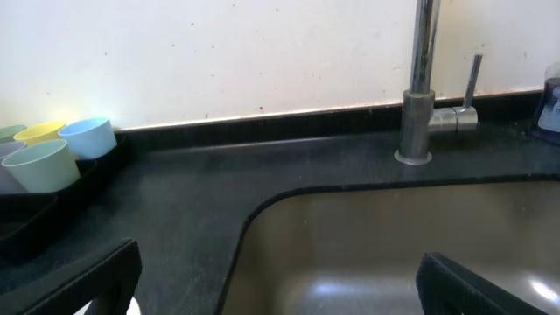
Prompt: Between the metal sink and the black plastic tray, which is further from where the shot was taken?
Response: The metal sink.

